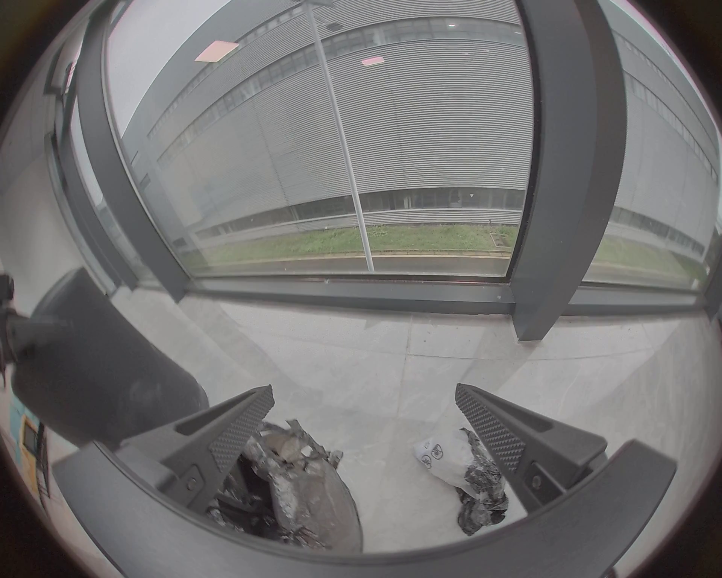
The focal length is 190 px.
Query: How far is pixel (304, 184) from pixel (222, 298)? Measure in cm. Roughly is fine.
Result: Roughly 62 centimeters.
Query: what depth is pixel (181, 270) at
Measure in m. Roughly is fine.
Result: Around 0.81 meters.
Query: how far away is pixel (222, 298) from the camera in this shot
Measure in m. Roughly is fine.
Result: Depth: 0.73 meters.
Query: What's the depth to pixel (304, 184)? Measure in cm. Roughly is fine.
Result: Roughly 42 centimeters.
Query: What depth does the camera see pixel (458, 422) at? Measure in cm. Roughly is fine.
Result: 30 centimeters, roughly.
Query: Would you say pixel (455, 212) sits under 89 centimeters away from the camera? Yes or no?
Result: Yes
